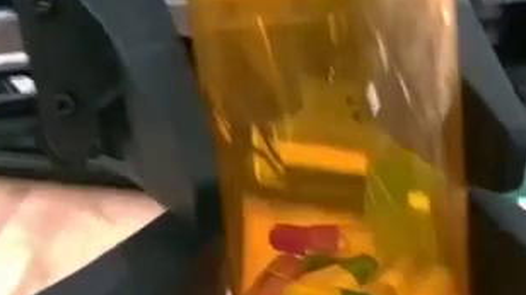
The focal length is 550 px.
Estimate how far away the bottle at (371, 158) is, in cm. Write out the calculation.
Physical span ≈ 3.8 cm
Opposite edges: (218, 177), (462, 147)
Span in the image = sqrt((462 - 218)^2 + (177 - 147)^2) = 246 px
Distance from the camera = focal length * physical span / span in the image = 550 * 3.8 / 246 = 8.5 cm
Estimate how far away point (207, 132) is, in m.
0.09
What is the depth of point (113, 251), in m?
0.07
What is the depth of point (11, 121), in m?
0.14
